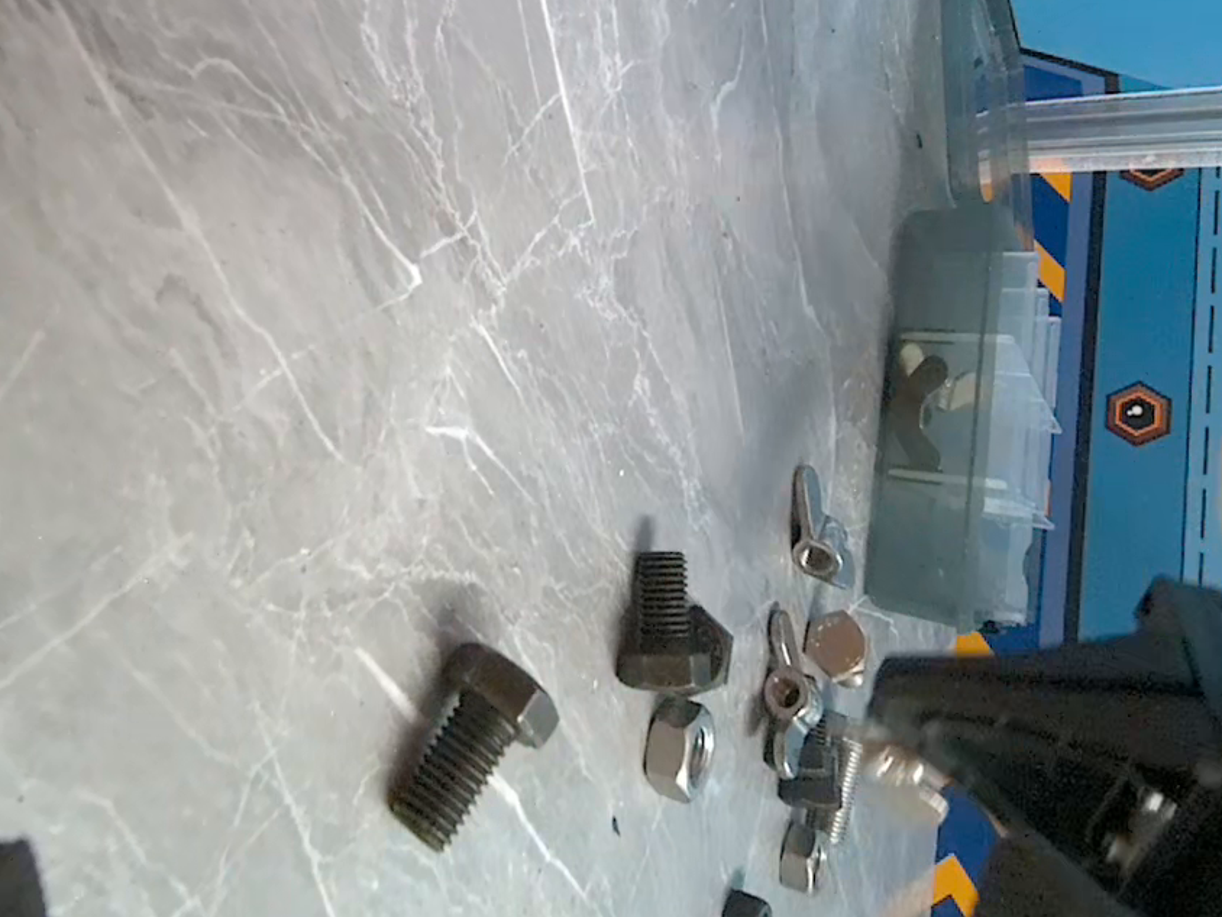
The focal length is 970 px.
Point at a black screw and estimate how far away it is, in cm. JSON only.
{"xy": [495, 704], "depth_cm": 18.9}
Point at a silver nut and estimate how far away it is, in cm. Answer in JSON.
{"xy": [679, 735], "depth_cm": 28.1}
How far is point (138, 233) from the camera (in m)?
0.138
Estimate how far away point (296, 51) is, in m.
0.161
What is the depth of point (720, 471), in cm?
32.1
